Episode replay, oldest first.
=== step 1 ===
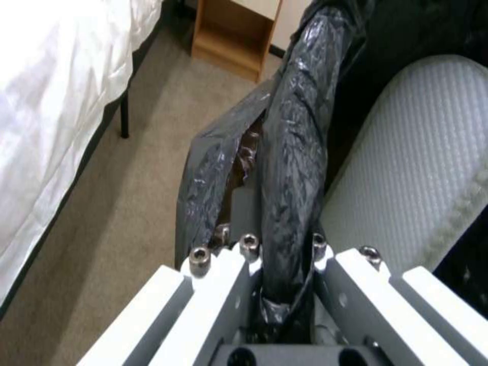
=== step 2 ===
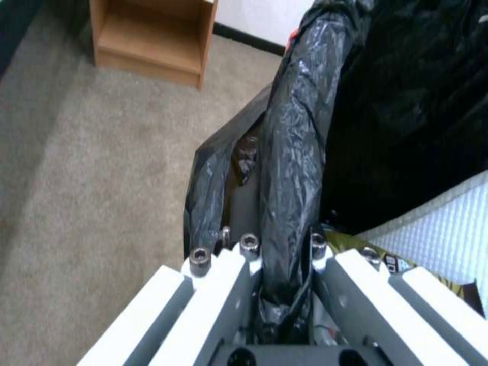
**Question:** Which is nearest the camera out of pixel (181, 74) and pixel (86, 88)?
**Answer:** Pixel (86, 88) is closer.

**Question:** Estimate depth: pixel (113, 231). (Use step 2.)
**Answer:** Looks like 63.5 centimeters.

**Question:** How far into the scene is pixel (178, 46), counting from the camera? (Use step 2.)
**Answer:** Its depth is about 100.6 centimeters.

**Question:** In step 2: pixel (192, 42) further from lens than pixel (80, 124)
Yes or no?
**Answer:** Yes

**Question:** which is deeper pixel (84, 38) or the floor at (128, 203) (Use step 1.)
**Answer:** The floor at (128, 203), by depth.

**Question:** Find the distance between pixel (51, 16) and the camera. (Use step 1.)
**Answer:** The camera is 27.8 centimeters from pixel (51, 16).

